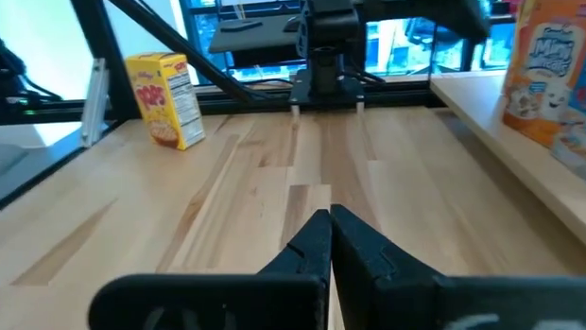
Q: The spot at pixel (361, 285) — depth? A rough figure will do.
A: 65 mm
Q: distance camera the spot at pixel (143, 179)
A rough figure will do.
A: 375 mm
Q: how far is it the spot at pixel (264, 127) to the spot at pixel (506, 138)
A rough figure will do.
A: 318 mm
